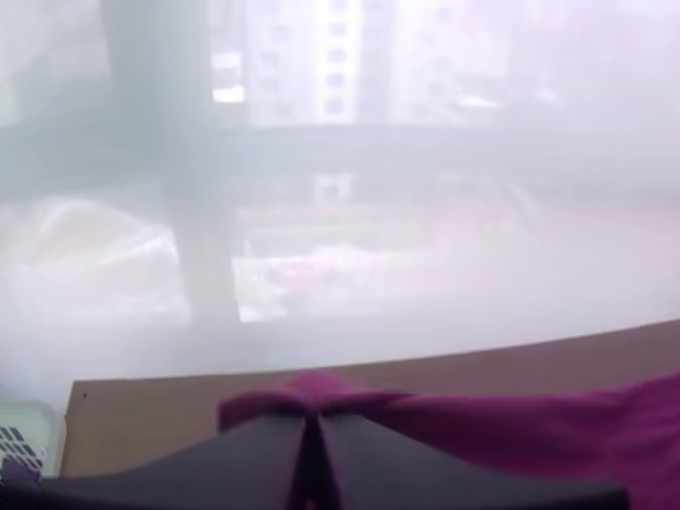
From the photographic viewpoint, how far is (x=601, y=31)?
57.8cm

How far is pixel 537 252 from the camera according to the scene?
32.02 inches

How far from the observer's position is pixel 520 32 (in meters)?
0.57

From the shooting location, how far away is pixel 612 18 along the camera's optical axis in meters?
0.56

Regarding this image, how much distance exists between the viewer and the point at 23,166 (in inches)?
21.87

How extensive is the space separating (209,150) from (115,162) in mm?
137

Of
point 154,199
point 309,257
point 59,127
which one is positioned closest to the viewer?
point 59,127

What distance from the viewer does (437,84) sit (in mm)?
609

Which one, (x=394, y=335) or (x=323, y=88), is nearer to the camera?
(x=323, y=88)

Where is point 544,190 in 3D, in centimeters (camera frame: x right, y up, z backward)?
(35.3, 11.6, -73.7)

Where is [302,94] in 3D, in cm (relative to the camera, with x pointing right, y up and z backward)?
(-4.7, 21.5, -58.8)

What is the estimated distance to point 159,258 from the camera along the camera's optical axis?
69.5 cm

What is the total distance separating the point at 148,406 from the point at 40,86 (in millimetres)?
457

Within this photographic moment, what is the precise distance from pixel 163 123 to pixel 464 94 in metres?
0.42

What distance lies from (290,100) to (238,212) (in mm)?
188

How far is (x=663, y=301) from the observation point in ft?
3.13

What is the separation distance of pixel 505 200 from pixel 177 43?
1.831 ft

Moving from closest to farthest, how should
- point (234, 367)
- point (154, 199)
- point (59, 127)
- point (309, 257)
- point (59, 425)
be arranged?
point (59, 425)
point (59, 127)
point (154, 199)
point (309, 257)
point (234, 367)

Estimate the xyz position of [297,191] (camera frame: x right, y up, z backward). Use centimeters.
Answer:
(-6.2, 9.4, -67.3)

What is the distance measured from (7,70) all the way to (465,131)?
0.66m

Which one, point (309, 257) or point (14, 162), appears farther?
point (309, 257)

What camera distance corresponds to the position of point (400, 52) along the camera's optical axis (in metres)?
0.58

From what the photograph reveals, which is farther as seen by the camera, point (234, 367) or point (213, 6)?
point (234, 367)
